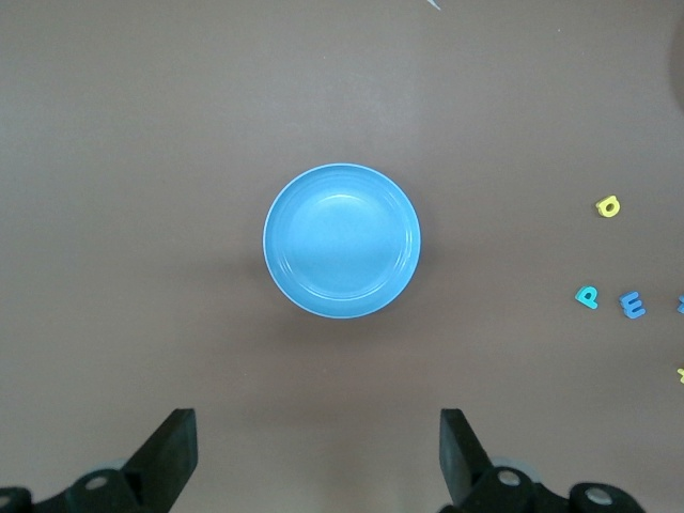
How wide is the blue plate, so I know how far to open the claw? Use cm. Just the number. 19.6
